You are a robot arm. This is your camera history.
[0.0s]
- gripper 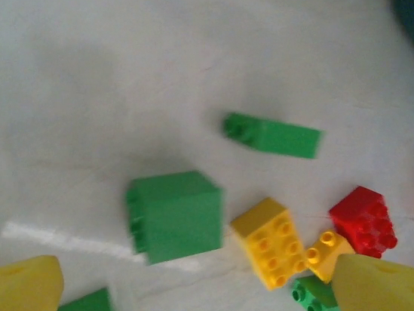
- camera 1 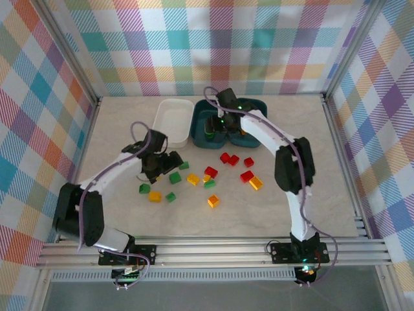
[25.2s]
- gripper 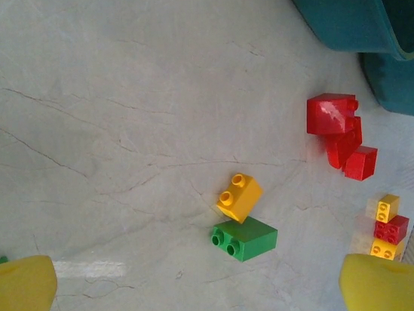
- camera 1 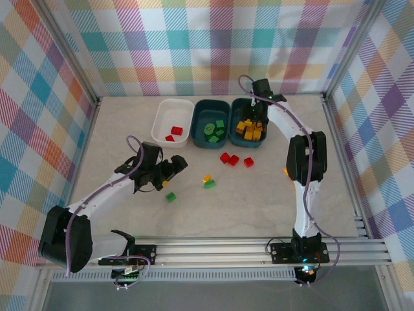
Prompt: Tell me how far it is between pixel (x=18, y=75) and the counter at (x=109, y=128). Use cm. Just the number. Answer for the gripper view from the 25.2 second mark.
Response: 4.8

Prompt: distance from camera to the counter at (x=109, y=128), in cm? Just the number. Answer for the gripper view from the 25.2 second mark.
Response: 15.6

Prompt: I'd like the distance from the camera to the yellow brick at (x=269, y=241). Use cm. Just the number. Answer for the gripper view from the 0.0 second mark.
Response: 16.9

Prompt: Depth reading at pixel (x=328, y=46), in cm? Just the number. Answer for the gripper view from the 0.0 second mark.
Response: 17.9

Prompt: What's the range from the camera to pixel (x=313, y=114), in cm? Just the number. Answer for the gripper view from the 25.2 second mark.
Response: 27.1

